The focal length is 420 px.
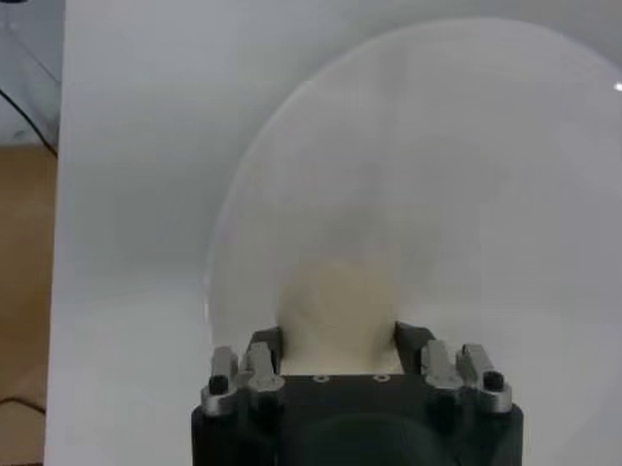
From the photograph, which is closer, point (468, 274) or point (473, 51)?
point (473, 51)

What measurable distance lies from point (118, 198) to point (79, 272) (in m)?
0.048

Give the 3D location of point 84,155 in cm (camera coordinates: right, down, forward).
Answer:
(-12.5, -4.3, 23.3)

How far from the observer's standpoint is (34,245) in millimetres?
962

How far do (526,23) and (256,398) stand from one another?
0.266 meters

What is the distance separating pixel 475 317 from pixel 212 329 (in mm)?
163

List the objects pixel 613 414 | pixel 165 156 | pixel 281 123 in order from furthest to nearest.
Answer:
1. pixel 613 414
2. pixel 165 156
3. pixel 281 123

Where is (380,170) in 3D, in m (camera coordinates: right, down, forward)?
(0.041, -0.037, 0.245)

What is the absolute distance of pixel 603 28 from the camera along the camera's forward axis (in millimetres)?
262

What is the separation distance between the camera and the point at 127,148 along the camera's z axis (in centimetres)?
23.5

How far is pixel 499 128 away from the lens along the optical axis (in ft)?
0.810

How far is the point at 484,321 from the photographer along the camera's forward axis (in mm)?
263

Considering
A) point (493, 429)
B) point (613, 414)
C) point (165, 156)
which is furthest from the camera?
point (613, 414)

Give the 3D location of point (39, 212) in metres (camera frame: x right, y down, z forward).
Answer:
(-0.614, -0.047, 0.955)

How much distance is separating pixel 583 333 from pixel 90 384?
1.016 ft

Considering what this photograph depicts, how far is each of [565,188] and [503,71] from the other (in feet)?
0.277

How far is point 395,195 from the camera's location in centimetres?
24.9

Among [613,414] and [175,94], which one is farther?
[613,414]

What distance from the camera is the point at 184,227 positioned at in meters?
0.242

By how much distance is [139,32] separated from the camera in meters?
0.231

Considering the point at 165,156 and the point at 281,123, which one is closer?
the point at 281,123

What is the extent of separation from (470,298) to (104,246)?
222 millimetres

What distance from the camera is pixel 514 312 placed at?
0.868ft
